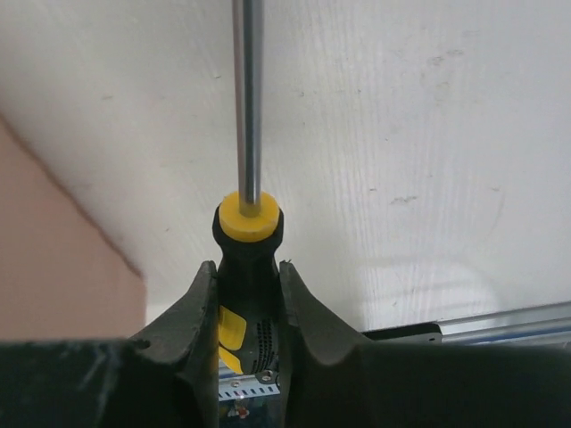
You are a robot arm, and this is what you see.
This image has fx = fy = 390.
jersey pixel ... no jersey in view
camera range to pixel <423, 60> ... 20.1 cm
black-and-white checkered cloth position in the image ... not in the image
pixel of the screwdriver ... <249, 218>
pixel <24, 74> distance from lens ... 18.1 cm
